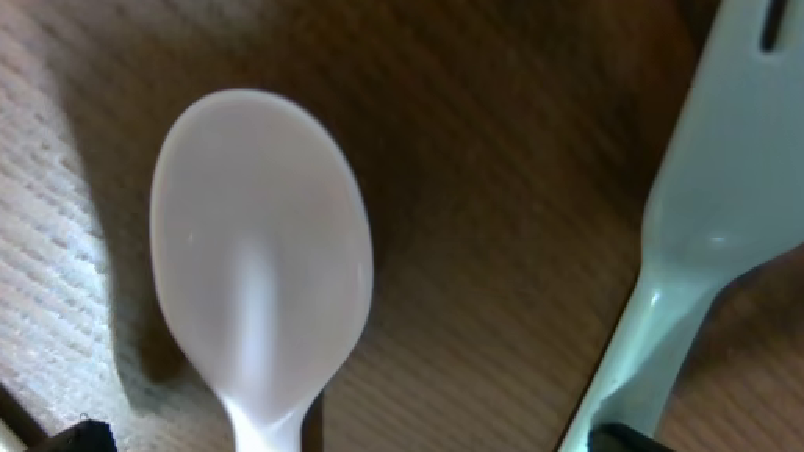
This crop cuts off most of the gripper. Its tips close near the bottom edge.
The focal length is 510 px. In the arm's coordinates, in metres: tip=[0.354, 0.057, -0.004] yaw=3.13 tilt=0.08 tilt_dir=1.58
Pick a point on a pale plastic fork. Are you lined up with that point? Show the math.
Pale plastic fork: at (746, 190)
Going straight down, the gripper lands at: (342, 412)
Error right in the image ≈ 0.055 m
Error up in the image ≈ 0.053 m
Image right, in the arm's axes = (cos(yaw), sin(yaw)) = (cos(3.13), sin(3.13)) = (-1.000, 0.012)
Image up, in the arm's axes = (-sin(yaw), cos(yaw)) = (-0.012, -1.000)
Move = error right × image right + error up × image up = 0.055 × (-1.000, 0.012) + 0.053 × (-0.012, -1.000) = (-0.056, -0.052) m
New position = tip + move = (0.354, 0.057) + (-0.056, -0.052) = (0.298, 0.005) m
Length of the move = √((-0.056)² + (-0.052)²) = 0.076 m
Lined up (within 0.02 m)? 0.076 ≥ 0.02, so no
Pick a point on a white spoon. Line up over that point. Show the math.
White spoon: at (260, 232)
Going straight down, the gripper lands at: (342, 412)
Error right in the image ≈ -0.013 m
Error up in the image ≈ 0.041 m
Image right, in the arm's axes = (cos(yaw), sin(yaw)) = (cos(3.13), sin(3.13)) = (-1.000, 0.012)
Image up, in the arm's axes = (-sin(yaw), cos(yaw)) = (-0.012, -1.000)
Move = error right × image right + error up × image up = -0.013 × (-1.000, 0.012) + 0.041 × (-0.012, -1.000) = (0.013, -0.041) m
New position = tip + move = (0.354, 0.057) + (0.013, -0.041) = (0.367, 0.016) m
Length of the move = √(0.013² + (-0.041)²) = 0.043 m
Lined up to begin with (within 0.02 m)? 0.043 ≥ 0.02, so no
